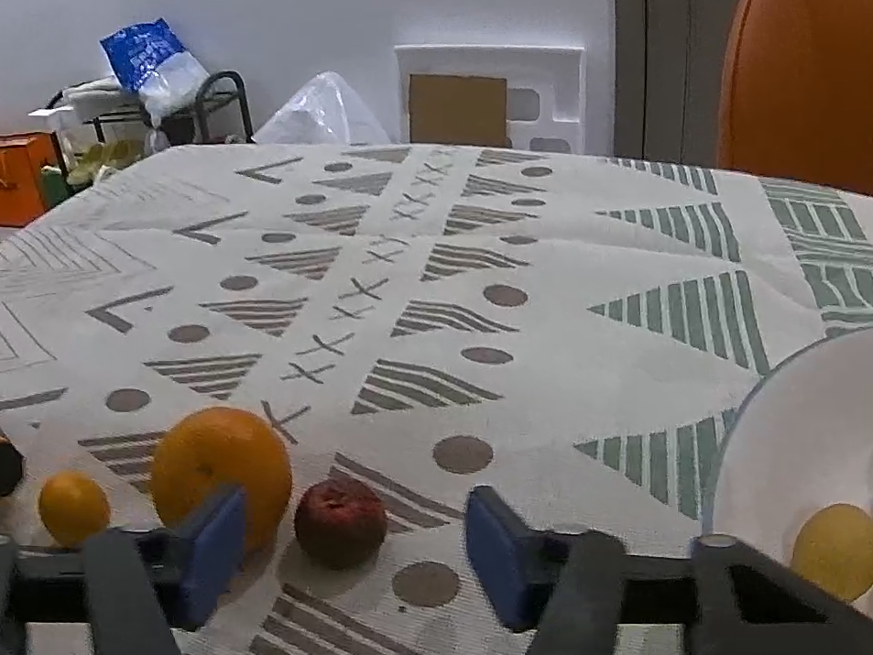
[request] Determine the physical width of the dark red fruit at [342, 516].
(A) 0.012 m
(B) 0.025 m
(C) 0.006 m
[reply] B
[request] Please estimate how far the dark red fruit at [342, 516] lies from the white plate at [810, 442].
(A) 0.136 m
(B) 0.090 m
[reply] A
